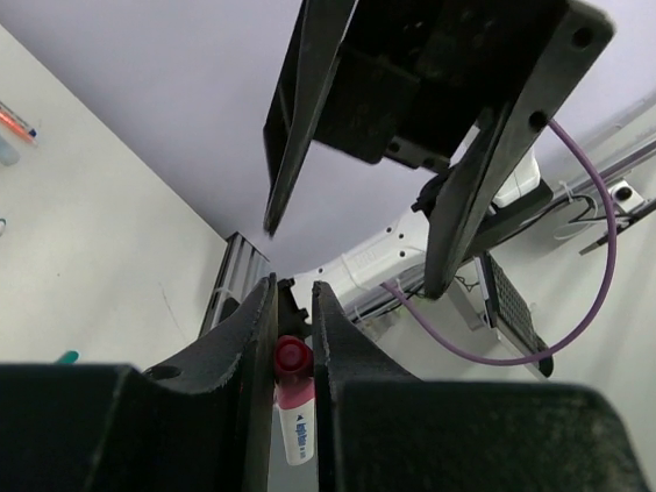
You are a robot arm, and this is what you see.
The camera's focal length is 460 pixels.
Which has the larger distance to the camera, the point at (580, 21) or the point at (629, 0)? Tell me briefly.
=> The point at (629, 0) is the farther one.
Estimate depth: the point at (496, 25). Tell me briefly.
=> 18 cm from the camera.
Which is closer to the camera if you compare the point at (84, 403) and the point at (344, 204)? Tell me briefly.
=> The nearer one is the point at (84, 403).
